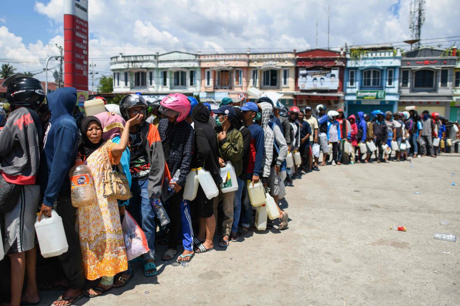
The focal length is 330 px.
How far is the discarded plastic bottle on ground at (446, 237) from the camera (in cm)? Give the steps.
Endpoints: (433, 235), (456, 238)
Physical size ≈ 35.1 cm
Apparent size = sqrt((456 - 433)^2 + (238 - 235)^2) = 23 px
Distance = focal length * physical size / apparent size = 330 * 35.1 / 23 = 503.6 cm
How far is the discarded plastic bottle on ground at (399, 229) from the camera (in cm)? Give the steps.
Endpoints: (389, 227), (406, 229)
Physical size ≈ 27.3 cm
Apparent size = sqrt((406 - 389)^2 + (229 - 227)^2) = 17 px
Distance = focal length * physical size / apparent size = 330 * 27.3 / 17 = 529.9 cm
